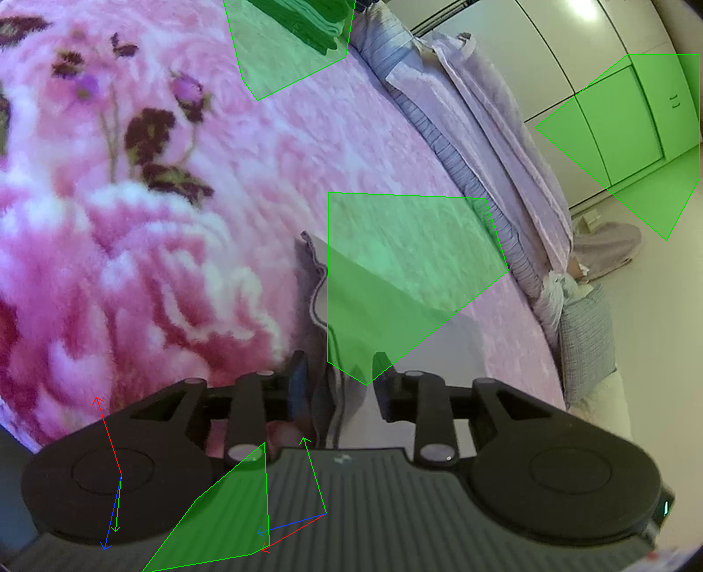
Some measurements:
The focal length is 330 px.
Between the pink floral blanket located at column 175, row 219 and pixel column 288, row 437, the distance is 10.9 centimetres.
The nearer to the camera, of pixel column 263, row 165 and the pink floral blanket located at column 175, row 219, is the pink floral blanket located at column 175, row 219.
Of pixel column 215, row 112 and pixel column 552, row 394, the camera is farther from pixel column 552, row 394.
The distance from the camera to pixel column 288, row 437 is 13.3 centimetres.
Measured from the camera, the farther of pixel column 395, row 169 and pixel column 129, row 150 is pixel column 395, row 169.
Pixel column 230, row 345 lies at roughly 13.4 centimetres from the camera.
